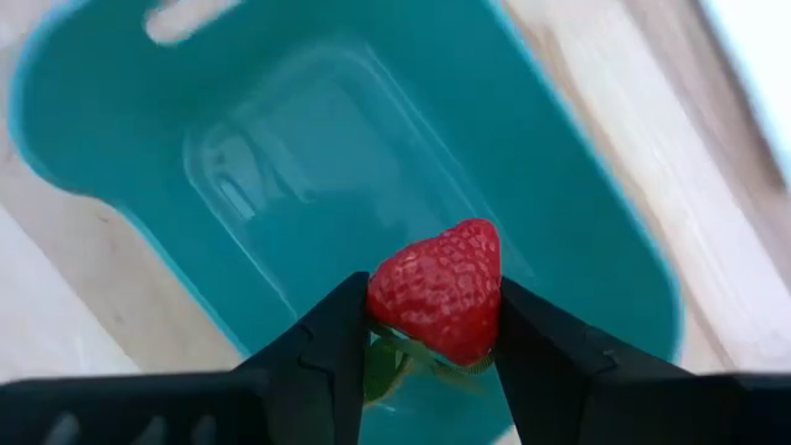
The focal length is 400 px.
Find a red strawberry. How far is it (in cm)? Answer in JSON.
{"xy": [438, 289], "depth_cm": 8.3}
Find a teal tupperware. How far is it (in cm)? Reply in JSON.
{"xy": [581, 210], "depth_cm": 11.6}
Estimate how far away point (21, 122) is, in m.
0.079
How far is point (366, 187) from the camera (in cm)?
14.9
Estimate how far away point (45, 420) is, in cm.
3.6
